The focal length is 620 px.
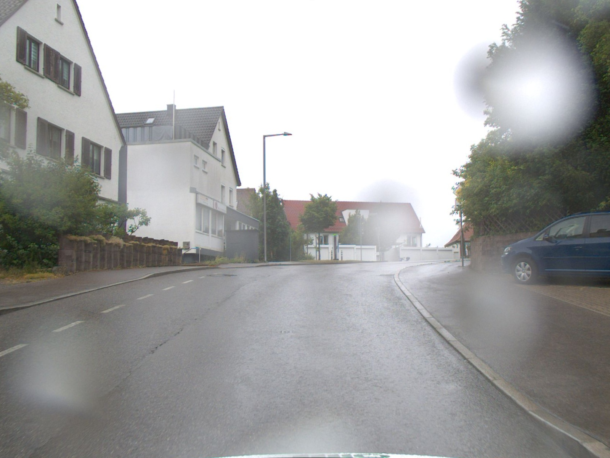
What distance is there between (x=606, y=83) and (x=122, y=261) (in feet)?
51.8

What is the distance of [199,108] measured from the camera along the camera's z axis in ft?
153

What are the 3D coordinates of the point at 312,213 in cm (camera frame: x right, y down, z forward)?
(52, -104, 4329)

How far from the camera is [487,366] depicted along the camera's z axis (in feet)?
22.0

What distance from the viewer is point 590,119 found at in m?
14.7

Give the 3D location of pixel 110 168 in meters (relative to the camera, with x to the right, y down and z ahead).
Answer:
(-8.70, -2.58, 27.58)

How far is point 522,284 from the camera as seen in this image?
1443 cm

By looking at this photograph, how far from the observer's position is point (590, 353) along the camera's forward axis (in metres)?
6.94

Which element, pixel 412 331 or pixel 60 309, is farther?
pixel 60 309

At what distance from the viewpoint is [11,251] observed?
18.0 metres

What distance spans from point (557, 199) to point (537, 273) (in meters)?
2.91

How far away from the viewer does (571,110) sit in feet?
48.3

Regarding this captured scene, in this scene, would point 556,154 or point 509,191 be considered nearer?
point 556,154

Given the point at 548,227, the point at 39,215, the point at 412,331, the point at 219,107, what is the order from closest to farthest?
1. the point at 412,331
2. the point at 548,227
3. the point at 39,215
4. the point at 219,107

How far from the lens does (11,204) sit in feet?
56.6

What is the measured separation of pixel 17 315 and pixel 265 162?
103ft

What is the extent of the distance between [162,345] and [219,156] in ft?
128

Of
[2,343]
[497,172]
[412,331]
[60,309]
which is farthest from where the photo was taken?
[497,172]

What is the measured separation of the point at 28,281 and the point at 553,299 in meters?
11.7

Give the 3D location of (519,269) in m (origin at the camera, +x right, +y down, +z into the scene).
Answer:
(5.27, 0.94, 15.09)

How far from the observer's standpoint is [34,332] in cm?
852

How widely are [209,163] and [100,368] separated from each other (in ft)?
110

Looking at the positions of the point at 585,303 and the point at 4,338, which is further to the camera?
the point at 585,303
